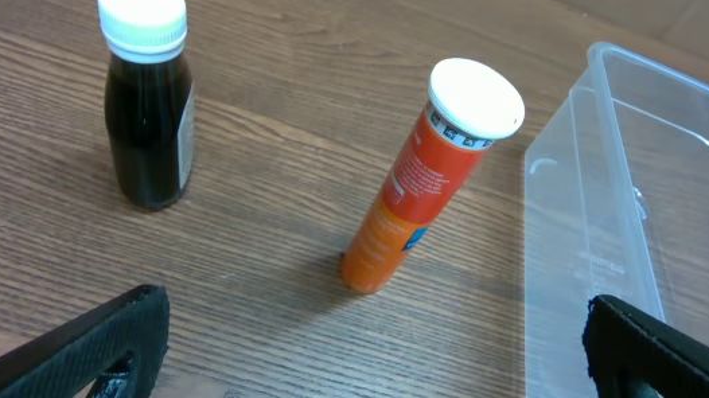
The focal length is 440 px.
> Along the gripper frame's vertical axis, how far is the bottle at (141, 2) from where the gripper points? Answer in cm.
up by 5.3 centimetres
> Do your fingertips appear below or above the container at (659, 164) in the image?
below
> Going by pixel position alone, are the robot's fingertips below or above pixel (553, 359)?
above
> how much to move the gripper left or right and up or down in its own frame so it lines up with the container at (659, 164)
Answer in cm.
right by 23.3 centimetres, then down by 9.0 centimetres
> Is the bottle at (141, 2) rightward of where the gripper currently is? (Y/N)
N
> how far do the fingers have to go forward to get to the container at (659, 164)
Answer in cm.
24.6 centimetres
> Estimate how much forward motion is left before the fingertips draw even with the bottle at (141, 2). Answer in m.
0.096 metres
